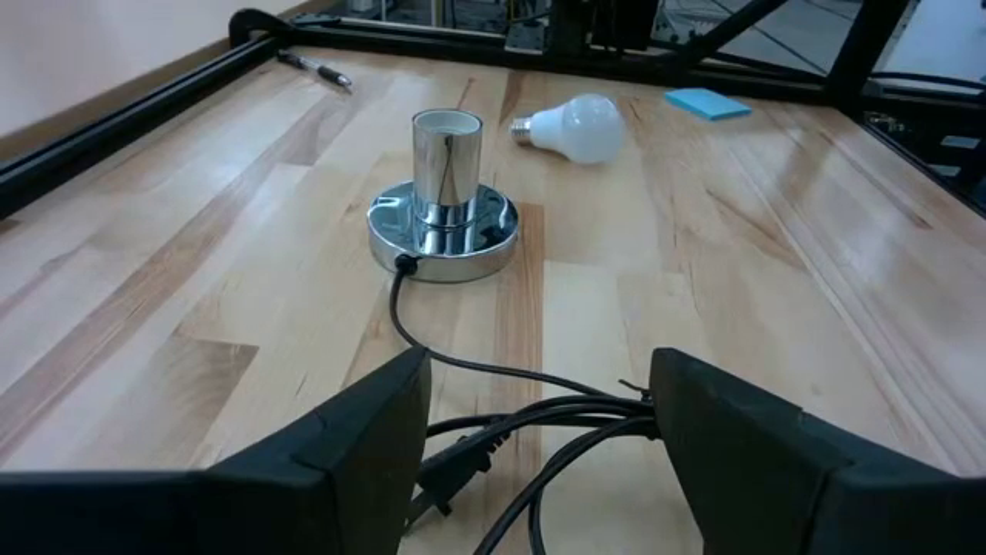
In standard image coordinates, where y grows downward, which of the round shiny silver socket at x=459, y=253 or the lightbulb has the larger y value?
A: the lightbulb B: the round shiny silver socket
B
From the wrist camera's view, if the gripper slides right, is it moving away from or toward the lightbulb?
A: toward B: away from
A
